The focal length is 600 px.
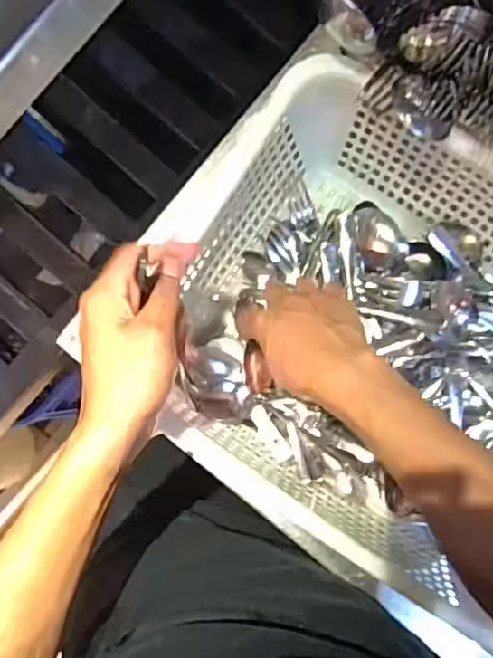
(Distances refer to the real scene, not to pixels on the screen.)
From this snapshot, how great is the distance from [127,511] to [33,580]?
0.299 metres

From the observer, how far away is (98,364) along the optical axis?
0.400m

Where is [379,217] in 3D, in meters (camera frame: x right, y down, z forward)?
(0.133, -0.104, 0.605)

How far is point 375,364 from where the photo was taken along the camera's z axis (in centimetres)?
43.4

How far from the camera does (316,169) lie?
2.078 feet

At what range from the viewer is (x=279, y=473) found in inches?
20.92

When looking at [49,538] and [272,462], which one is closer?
[49,538]

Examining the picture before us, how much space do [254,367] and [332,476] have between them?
0.133 metres

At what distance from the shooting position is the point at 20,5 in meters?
0.390

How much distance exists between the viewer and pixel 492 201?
0.545 meters

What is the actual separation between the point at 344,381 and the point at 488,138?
0.240m

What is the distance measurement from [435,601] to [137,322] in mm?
336

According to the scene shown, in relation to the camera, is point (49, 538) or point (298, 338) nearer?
point (49, 538)

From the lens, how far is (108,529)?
62.8 cm

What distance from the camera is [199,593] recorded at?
0.417 metres

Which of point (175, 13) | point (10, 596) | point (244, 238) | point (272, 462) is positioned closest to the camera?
point (10, 596)

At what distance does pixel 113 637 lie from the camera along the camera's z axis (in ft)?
1.320

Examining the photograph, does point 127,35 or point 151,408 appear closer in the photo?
point 151,408

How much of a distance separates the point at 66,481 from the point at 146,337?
0.105 metres

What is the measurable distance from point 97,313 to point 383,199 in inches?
13.61

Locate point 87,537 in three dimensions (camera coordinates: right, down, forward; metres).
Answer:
(-0.103, 0.138, 0.382)

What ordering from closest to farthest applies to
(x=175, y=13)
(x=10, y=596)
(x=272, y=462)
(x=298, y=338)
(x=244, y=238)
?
(x=10, y=596) < (x=298, y=338) < (x=272, y=462) < (x=244, y=238) < (x=175, y=13)

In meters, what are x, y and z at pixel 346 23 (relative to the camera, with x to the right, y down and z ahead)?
(0.078, -0.225, 0.486)
